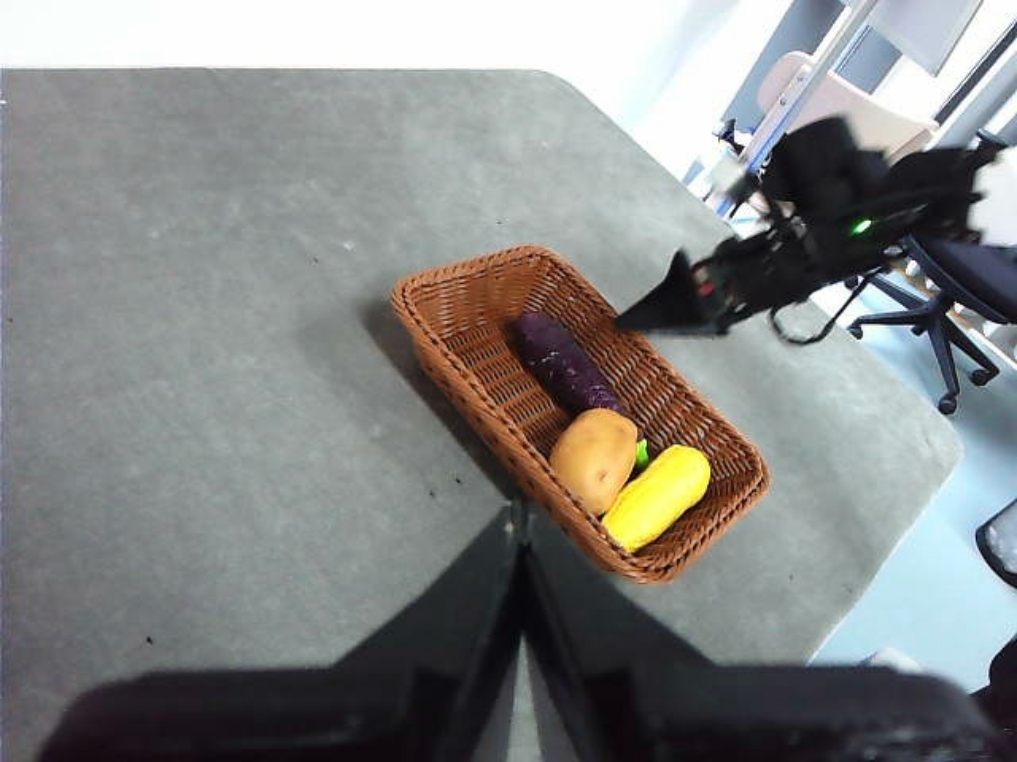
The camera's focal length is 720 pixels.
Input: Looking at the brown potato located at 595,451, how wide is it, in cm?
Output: 5.5 centimetres
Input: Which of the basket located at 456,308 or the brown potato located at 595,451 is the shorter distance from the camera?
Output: The brown potato
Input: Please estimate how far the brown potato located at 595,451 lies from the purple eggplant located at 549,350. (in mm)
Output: 124 millimetres
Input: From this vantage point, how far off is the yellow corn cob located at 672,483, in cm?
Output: 52.1 centimetres
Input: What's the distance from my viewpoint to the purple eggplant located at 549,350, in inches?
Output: 23.5 inches
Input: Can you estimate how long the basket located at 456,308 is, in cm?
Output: 28.4 centimetres
